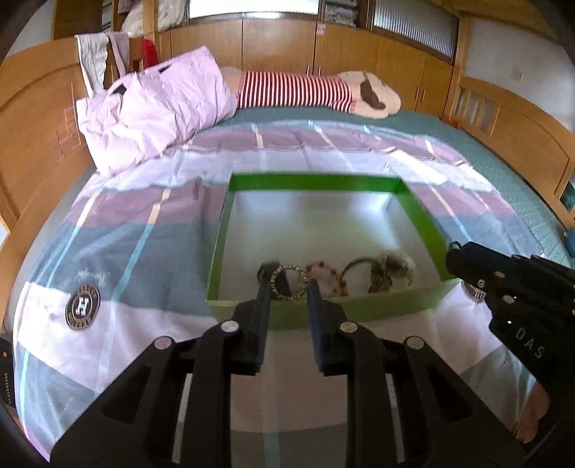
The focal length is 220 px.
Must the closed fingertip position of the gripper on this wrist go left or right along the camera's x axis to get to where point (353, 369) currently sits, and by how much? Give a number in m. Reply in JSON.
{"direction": "right", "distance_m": 0.022}

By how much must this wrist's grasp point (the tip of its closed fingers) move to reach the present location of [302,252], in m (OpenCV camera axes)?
(0.021, -0.002, 0.172)

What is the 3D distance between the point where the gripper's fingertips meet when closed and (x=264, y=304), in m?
0.035

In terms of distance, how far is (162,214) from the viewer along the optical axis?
345mm

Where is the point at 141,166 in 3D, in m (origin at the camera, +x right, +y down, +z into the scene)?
(-0.381, -0.162, 0.468)

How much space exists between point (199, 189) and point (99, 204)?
0.827 ft

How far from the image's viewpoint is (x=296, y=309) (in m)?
0.185

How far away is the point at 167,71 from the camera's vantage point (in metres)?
0.507

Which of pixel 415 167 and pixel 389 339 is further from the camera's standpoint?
pixel 415 167

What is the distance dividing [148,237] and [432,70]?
5.702 feet

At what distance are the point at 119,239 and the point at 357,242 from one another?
390mm

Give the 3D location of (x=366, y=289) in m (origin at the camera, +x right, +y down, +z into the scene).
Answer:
(0.101, 0.078, 0.263)

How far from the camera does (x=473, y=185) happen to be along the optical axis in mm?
496

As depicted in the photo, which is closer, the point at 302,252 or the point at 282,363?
the point at 282,363

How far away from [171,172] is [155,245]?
0.729ft

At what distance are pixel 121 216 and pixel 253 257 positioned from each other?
0.283 meters

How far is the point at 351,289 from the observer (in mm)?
263

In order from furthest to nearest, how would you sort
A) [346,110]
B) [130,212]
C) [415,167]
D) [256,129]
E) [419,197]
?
[346,110], [256,129], [415,167], [419,197], [130,212]

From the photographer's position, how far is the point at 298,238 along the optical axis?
322 mm

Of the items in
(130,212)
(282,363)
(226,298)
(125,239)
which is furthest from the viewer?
(130,212)

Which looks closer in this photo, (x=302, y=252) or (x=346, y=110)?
(x=302, y=252)

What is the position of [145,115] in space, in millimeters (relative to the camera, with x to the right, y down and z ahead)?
(-385, -307, 450)

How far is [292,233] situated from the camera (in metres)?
0.328

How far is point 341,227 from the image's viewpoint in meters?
0.341

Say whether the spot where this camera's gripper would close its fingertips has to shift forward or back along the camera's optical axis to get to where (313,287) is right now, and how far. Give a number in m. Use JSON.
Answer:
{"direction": "back", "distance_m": 0.018}

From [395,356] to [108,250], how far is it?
401mm

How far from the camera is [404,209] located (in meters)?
0.324
